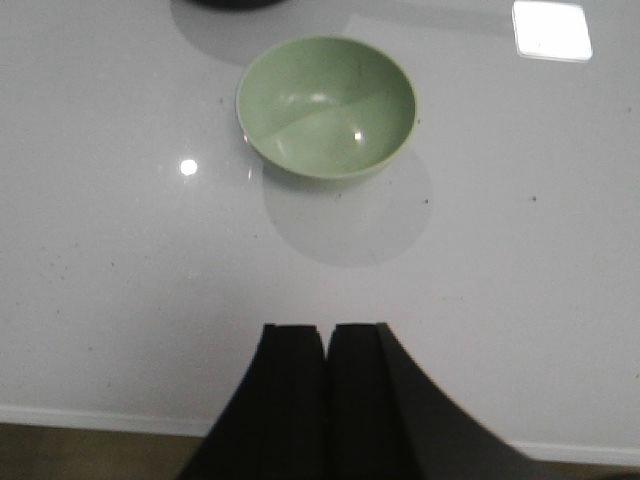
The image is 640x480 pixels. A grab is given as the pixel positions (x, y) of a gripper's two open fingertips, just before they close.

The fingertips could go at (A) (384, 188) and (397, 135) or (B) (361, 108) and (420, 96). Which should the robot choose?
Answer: B

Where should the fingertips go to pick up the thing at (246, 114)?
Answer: [[234, 74], [292, 103]]

